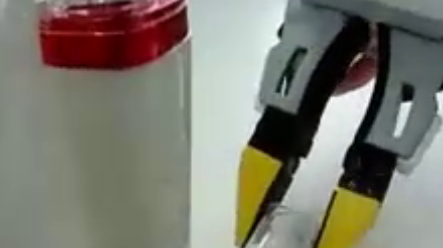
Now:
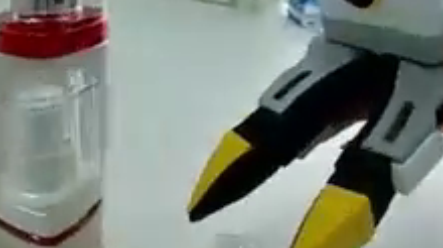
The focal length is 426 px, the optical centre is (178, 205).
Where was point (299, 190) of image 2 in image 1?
hidden
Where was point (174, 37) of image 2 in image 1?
hidden
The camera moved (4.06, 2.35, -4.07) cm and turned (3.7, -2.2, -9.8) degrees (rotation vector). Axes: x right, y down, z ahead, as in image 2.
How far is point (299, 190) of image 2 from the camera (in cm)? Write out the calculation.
In image 1: hidden, so can't triangulate
Estimated depth ≈ 29.7 cm
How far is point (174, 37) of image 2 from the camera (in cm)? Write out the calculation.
In image 1: hidden, so can't triangulate
Estimated depth ≈ 58.7 cm
